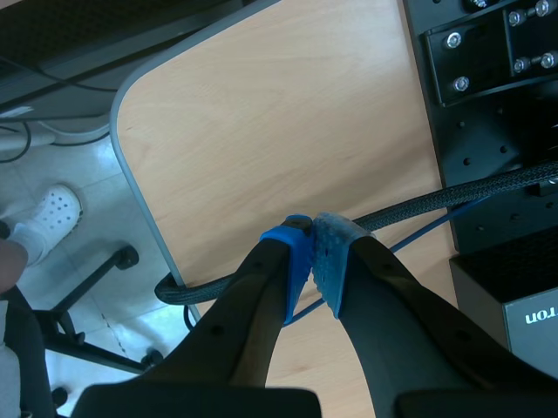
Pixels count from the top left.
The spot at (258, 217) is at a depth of 29 cm.
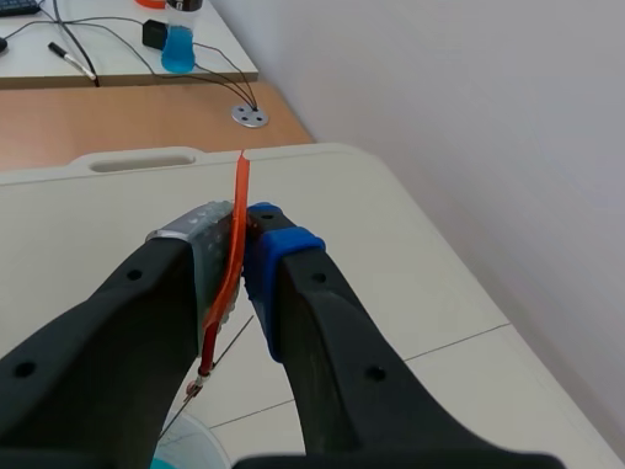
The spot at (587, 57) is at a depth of 49 cm.
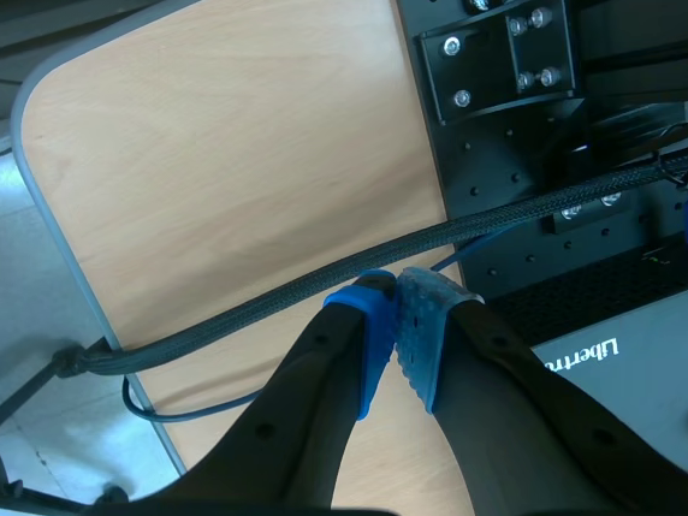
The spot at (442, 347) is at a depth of 10 cm.
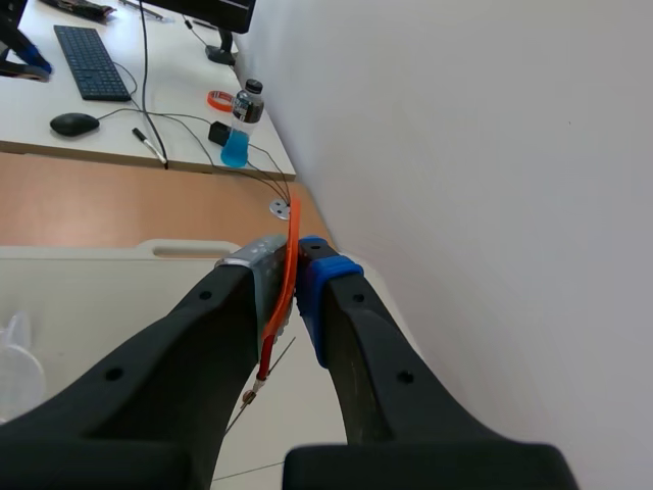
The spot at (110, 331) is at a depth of 40 cm.
